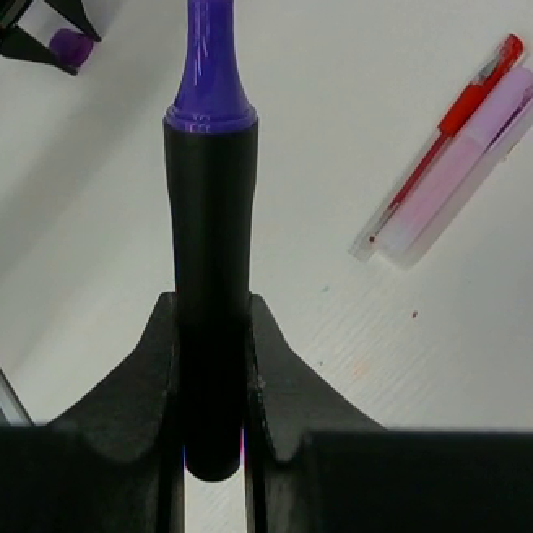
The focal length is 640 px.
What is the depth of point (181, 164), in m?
0.106
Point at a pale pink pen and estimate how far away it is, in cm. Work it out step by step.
Location: (514, 90)
Opposite edges: (386, 248), (530, 71)
Size in the image = sqrt((530 - 386)**2 + (248 - 71)**2) = 228 px
Actual size ~ 11.3 cm
Distance from the camera = focal length * actual size / size in the image = 640 * 11.3 / 228 = 31.7 cm
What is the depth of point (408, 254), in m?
0.331
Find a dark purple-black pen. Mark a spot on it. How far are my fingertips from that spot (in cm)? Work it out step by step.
Where the fingertips would meet: at (216, 311), depth ~ 14.9 cm
Dark purple-black pen: at (212, 116), depth ~ 10.4 cm
Forward = object depth - fingertip depth = 10.4 - 14.9 = -4.5 cm
Right of the fingertips ~ 0.0 cm
Down from the fingertips ~ -3.8 cm
Total distance = sqrt(forward**2 + right**2 + down**2) = sqrt((-4.5)**2 + 0.0**2 + (-3.8)**2) = 5.9 cm
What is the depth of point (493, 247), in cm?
31.3
